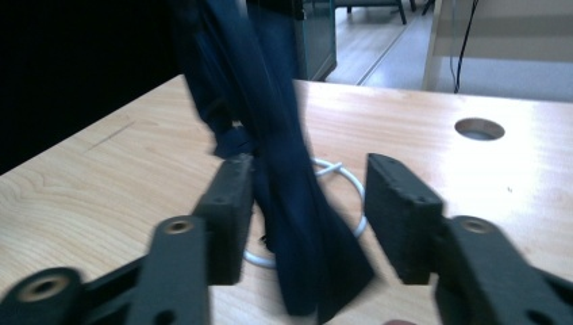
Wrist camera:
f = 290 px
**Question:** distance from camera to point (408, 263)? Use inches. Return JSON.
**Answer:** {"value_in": 3.0}

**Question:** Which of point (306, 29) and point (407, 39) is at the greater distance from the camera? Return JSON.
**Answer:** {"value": "point (407, 39)"}

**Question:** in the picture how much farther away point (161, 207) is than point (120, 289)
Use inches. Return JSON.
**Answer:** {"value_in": 9.4}

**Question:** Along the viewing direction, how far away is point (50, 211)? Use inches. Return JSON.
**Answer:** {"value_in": 12.7}

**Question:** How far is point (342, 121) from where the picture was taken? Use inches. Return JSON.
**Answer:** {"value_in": 15.2}

